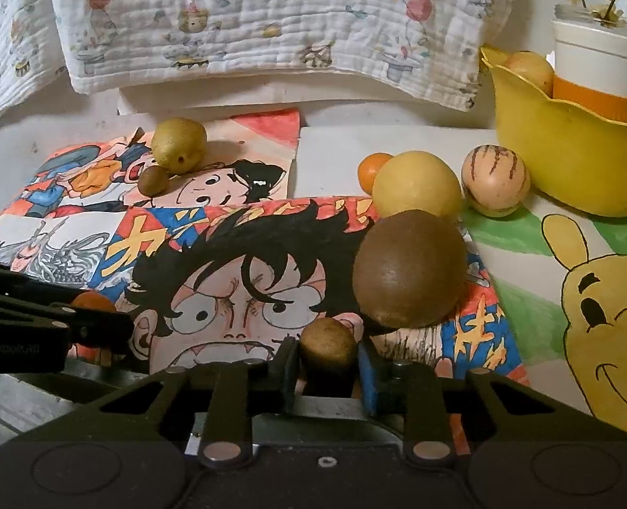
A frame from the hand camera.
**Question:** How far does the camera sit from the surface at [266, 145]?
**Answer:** 35.4 cm

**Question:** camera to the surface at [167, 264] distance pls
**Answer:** 23.3 cm

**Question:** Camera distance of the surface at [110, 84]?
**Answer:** 28.6 cm

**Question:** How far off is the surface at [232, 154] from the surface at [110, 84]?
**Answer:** 15.2 cm

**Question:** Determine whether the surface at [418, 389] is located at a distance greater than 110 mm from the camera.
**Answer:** No

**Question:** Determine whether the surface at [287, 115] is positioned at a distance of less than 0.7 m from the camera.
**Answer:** Yes

